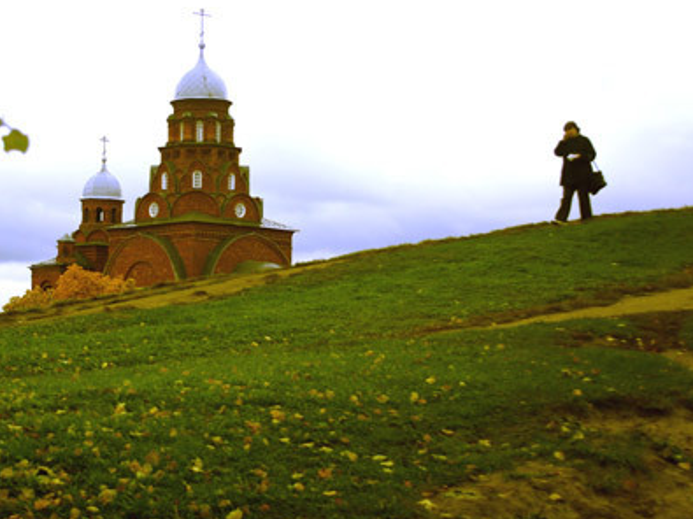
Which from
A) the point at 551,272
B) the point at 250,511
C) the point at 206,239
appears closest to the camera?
the point at 250,511

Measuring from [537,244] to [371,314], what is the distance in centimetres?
541

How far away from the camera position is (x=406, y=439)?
8.85 metres

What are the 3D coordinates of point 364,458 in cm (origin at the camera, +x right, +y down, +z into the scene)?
(11, 142, 836)

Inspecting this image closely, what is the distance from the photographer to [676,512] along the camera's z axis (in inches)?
293

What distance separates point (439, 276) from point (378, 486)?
506 inches

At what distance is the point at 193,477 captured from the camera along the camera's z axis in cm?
764

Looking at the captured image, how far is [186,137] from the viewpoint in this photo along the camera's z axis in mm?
56171

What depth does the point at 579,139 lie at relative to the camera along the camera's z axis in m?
22.0

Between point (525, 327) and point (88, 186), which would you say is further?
point (88, 186)

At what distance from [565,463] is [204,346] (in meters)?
8.44

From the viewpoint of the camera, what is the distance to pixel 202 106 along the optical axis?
56.6 m

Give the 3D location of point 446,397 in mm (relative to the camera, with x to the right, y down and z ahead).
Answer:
(841, 1184, 10153)

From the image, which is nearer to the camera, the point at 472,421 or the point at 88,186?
the point at 472,421

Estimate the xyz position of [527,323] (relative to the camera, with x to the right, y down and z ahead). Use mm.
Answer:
(2350, 843, 15707)

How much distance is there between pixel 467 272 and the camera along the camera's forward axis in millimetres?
20425

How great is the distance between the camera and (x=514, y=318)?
665 inches

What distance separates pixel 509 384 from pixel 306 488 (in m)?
3.41

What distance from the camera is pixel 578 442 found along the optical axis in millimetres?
8750

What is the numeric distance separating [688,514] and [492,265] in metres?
13.6

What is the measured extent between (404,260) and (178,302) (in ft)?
15.1

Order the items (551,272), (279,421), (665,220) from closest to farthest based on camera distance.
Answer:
(279,421) → (551,272) → (665,220)
